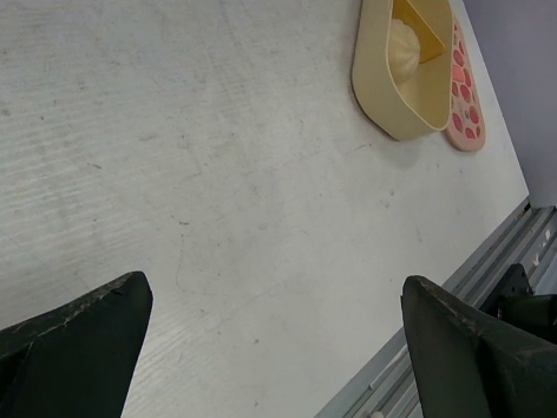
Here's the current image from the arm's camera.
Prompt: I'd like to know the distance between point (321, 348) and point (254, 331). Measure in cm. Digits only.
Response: 6.2

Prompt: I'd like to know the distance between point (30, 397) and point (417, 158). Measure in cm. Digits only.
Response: 43.4

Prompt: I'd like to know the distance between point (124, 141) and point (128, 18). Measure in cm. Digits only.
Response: 7.7

